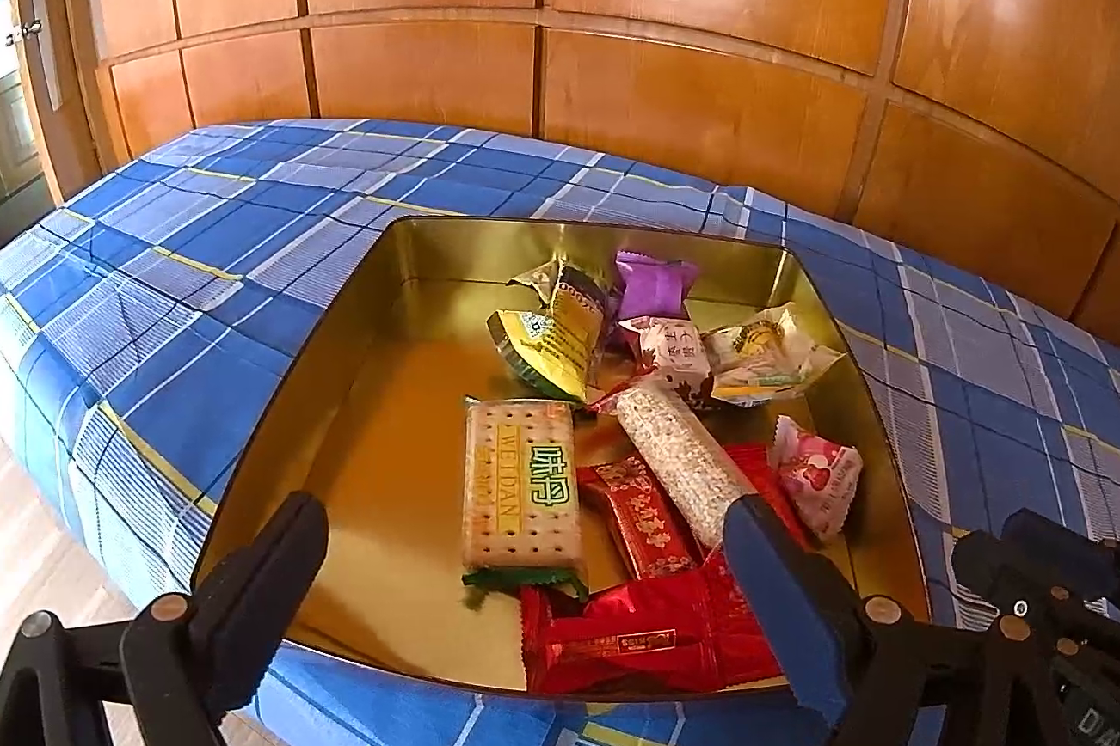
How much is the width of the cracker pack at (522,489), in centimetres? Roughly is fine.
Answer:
around 5 centimetres
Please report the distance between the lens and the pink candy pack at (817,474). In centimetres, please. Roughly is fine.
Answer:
around 21 centimetres
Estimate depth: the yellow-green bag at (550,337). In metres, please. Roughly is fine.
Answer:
around 0.27 metres
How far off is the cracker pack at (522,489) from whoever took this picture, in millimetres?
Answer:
around 220 millimetres
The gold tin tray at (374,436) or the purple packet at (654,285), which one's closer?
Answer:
the gold tin tray
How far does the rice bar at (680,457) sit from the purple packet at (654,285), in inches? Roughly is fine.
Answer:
around 5 inches
